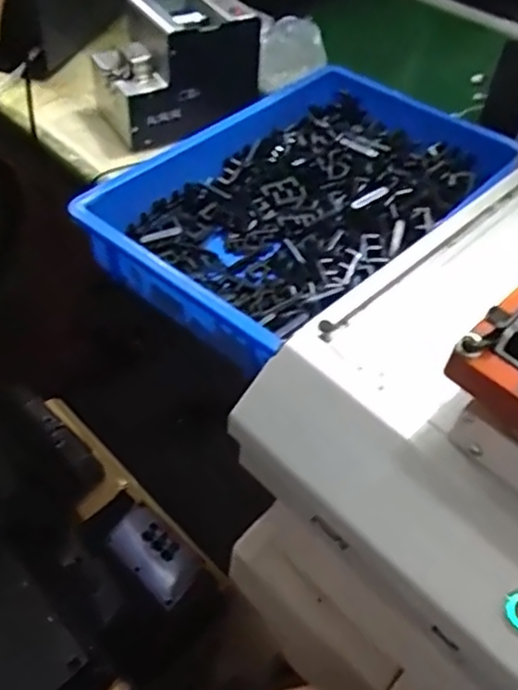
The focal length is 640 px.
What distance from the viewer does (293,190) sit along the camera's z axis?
71.5 centimetres

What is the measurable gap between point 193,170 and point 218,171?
3.4 centimetres

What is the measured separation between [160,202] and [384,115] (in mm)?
309

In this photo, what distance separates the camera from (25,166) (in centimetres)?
109.9

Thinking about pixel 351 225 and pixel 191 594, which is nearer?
pixel 351 225

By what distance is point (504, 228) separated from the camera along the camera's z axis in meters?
0.503

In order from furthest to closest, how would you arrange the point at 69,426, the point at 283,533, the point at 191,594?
the point at 69,426 → the point at 191,594 → the point at 283,533

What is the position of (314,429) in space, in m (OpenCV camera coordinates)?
(0.034, 0.052, 0.396)

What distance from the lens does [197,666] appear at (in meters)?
0.726

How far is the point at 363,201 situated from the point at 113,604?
530 millimetres

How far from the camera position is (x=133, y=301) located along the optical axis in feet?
5.006

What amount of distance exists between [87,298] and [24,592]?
898 millimetres

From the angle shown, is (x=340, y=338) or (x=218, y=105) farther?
(x=218, y=105)

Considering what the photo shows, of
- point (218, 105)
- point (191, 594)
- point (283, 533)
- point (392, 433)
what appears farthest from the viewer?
point (218, 105)

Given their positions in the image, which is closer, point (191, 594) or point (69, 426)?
point (191, 594)

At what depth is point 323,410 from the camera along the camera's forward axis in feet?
1.289

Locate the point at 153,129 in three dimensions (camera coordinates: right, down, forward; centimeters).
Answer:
(-13.5, -27.4, 79.7)

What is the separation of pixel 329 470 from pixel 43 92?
0.712 m

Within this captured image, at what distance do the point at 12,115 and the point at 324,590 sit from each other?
29.94 inches

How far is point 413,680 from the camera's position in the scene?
0.604 meters

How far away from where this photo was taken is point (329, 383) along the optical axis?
15.34 inches

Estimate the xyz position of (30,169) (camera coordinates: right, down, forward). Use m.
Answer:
(-0.403, -0.309, 1.104)

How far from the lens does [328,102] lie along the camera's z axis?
837mm
